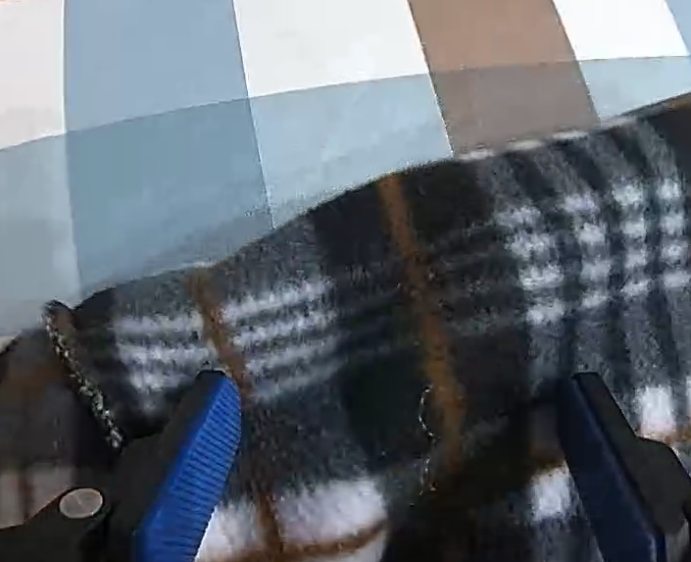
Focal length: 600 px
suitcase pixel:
not in frame
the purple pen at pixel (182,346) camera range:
not in this picture
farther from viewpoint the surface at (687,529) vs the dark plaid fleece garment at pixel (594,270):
the dark plaid fleece garment at pixel (594,270)
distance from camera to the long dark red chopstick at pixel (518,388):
long dark red chopstick not visible
